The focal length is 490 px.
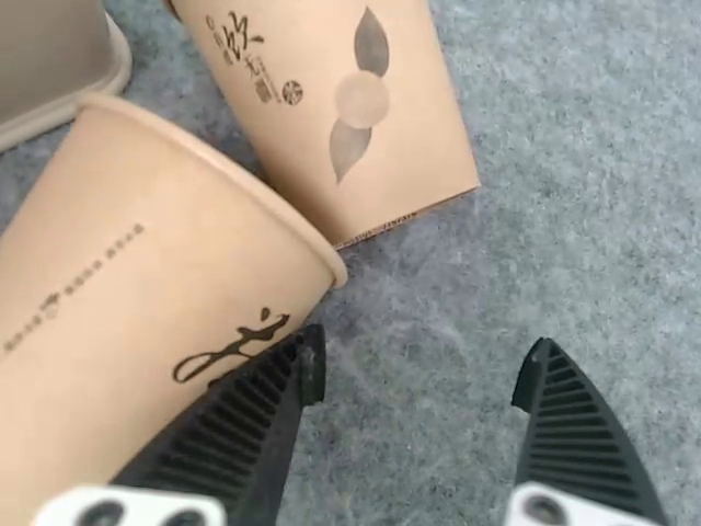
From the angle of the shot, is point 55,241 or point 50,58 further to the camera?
point 50,58

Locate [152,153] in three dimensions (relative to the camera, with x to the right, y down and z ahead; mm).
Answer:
(-37, -20, 88)

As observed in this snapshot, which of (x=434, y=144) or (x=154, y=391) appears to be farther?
(x=434, y=144)

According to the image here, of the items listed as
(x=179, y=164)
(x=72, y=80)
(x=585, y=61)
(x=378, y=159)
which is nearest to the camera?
(x=179, y=164)

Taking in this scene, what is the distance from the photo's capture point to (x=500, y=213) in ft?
0.608

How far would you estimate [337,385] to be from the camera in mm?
155

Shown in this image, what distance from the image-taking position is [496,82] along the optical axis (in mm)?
199

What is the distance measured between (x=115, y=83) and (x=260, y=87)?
0.204 ft

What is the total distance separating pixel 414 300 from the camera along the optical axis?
6.61 inches

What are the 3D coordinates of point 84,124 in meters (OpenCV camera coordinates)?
(-0.054, -0.027, 0.096)

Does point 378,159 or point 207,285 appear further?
point 378,159

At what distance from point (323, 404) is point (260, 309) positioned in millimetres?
59

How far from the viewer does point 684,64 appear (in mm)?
230

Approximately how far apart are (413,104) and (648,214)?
13.6 centimetres

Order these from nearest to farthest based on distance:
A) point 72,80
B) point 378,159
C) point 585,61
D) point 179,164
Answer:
point 179,164, point 378,159, point 72,80, point 585,61

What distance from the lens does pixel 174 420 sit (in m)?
0.089

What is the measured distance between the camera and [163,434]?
0.086 metres

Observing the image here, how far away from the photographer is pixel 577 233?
19.2 centimetres

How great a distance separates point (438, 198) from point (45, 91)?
0.116 m

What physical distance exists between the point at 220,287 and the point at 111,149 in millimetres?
32

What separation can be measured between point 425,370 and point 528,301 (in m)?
0.048

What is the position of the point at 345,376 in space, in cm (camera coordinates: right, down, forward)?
(-0.5, 3.6, 15.6)

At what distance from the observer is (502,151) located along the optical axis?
0.192 metres
